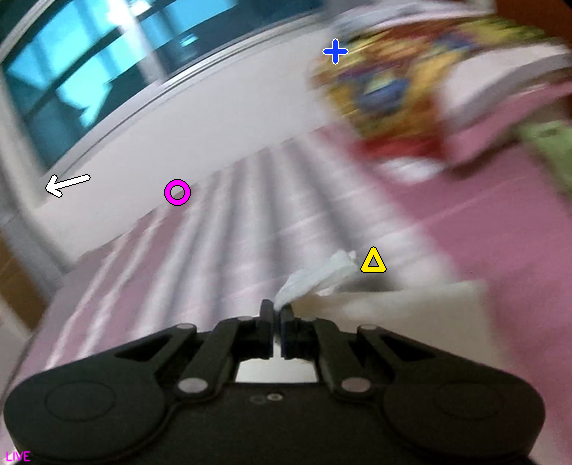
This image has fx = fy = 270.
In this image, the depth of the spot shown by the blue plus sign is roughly 0.599 m.
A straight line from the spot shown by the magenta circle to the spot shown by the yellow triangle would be 0.958 m long.
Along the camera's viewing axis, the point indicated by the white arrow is 1.003 m out.
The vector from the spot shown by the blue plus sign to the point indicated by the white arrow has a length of 1.405 m.
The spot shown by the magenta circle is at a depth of 1.082 m.
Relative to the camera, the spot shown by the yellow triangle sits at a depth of 0.328 m.
